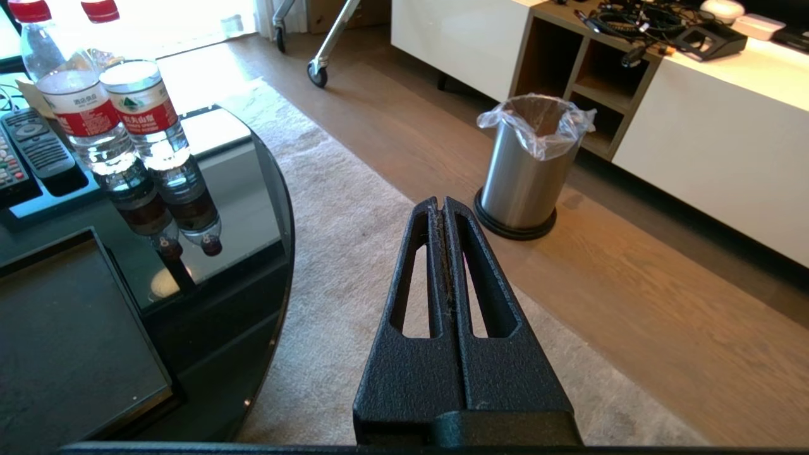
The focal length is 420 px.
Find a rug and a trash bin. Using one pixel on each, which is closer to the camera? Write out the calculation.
Rug: at (352, 209), depth ≈ 114.7 cm
Trash bin: at (523, 200), depth ≈ 103.4 cm
Comparison: 103.4 < 114.7
Closer: trash bin
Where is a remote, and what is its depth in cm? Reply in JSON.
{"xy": [40, 147], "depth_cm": 57.4}
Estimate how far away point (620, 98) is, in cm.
107.3
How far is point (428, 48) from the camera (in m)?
1.54
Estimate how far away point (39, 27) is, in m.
0.44
